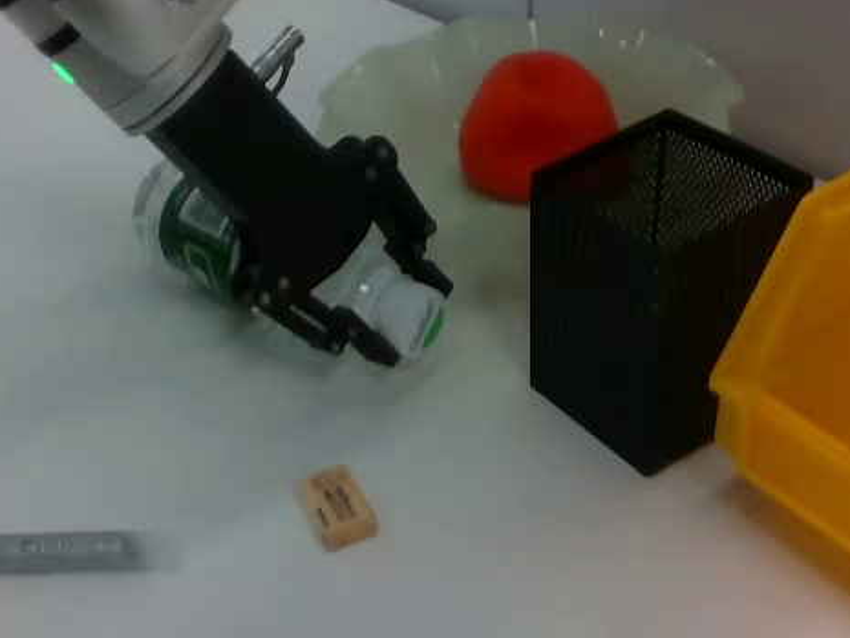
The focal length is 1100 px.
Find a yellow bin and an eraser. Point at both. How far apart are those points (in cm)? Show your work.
Yellow bin: at (786, 381), depth ~ 40.5 cm
Eraser: at (340, 514), depth ~ 43.6 cm
Difference in the image plane ~ 16.9 cm
Depth difference = 43.6 - 40.5 = 3.1 cm
Straight-line distance = sqrt(difference in the image plane**2 + depth difference**2) = sqrt(16.9**2 + 3.1**2) = 17.2 cm
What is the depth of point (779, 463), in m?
0.389
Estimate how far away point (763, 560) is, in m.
0.410
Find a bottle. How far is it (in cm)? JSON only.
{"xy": [187, 234], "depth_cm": 53.1}
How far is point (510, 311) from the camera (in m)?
0.539
